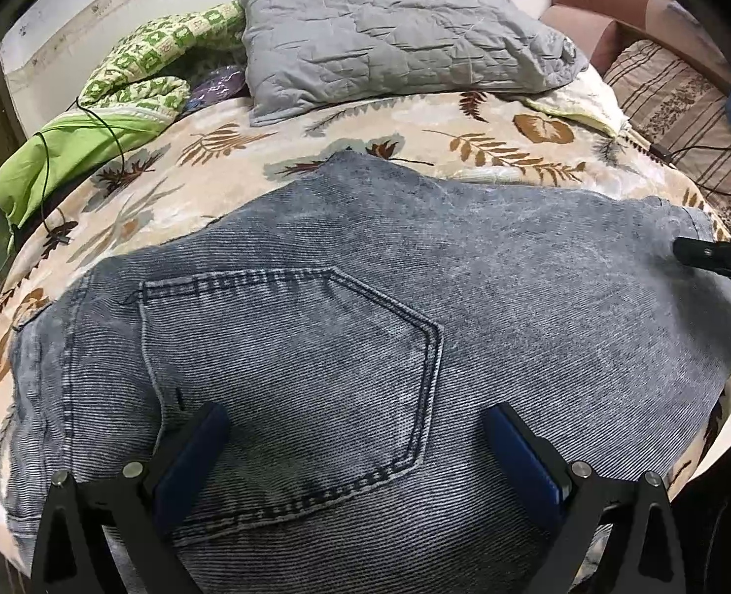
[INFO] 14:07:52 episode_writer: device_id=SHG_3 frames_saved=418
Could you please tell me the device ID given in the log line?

The device ID is SHG_3.

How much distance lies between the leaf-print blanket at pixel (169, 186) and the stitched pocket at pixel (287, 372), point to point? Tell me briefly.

30.3cm or so.

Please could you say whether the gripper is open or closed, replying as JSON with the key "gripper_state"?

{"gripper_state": "open"}

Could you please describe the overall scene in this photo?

A pair of faded grey-black jeans lies spread over a cream fabric printed with brown and green leaves. Behind it are a quilted grey pillow or cushion, some green patterned fabric and a striped brown cushion. Two dark gripper fingers with blue pads reach in from the bottom edge.

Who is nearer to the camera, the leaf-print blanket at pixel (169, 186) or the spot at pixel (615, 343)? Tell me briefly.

Looks like the spot at pixel (615, 343).

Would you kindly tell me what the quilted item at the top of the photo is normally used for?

It looks like a pillow or cushion, which is normally used for resting the head or body comfortably.

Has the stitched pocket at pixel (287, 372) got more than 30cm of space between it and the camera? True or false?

false

